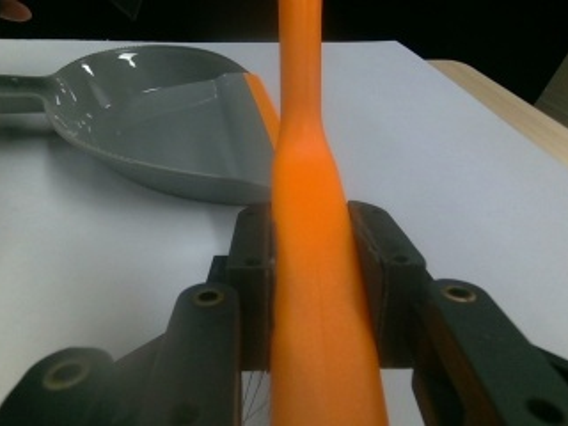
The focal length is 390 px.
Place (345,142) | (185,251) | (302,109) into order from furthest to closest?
(345,142)
(185,251)
(302,109)

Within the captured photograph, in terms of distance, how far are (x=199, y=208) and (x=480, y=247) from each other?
155 millimetres

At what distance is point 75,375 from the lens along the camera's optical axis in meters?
0.06

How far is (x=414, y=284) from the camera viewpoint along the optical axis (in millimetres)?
73

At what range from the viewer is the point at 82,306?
0.526 feet

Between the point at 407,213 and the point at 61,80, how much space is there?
0.762 feet

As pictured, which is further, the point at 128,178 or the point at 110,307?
the point at 128,178

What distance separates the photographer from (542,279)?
19.9 cm

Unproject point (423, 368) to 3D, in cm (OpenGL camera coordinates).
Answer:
(2.5, -2.8, -7.0)

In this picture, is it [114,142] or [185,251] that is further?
[114,142]

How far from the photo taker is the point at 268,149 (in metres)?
0.25

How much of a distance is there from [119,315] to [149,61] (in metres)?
0.23

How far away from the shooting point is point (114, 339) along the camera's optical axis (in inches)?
5.92

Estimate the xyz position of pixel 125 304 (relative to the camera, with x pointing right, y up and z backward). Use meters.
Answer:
(-0.068, -0.039, -0.163)

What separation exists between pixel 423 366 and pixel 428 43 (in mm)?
955

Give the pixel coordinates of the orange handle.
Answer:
[311, 267]

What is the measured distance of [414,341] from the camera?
0.245ft

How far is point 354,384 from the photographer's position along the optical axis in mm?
65
